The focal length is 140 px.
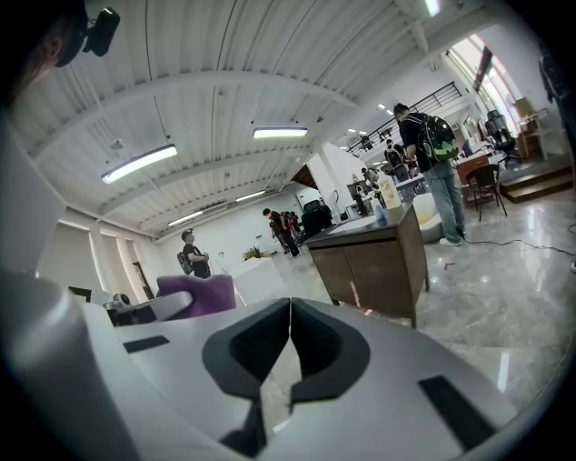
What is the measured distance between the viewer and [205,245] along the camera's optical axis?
448.0 cm

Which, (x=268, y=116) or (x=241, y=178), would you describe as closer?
(x=268, y=116)

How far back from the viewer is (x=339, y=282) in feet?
3.465

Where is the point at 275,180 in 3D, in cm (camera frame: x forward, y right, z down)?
(505.7, -47.0, -190.8)

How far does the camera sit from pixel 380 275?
712 millimetres

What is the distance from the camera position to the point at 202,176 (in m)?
2.997

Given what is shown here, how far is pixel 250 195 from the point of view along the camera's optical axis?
4852 millimetres

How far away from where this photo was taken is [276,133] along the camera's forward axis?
2.236m

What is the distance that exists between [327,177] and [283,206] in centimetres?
198.5

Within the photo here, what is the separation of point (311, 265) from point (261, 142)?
9.707 ft

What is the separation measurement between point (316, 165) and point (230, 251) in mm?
4267

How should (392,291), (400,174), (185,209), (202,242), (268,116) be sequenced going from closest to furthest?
(392,291)
(268,116)
(400,174)
(185,209)
(202,242)

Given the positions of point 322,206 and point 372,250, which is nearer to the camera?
point 372,250

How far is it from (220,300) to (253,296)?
7.285 ft

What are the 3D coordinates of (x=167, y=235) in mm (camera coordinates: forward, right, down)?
(3946, -4241, 152)

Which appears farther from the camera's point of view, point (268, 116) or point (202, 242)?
point (202, 242)

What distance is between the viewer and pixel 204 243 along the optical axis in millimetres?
4480

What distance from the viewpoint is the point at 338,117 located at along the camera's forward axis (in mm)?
2708

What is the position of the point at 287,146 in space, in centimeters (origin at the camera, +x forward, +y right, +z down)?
(349.7, -1.8, -233.8)

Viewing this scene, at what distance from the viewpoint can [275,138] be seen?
114.44 inches

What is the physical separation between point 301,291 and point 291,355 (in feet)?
3.241

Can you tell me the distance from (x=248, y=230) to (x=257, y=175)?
1994 mm

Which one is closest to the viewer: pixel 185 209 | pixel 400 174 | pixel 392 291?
pixel 392 291
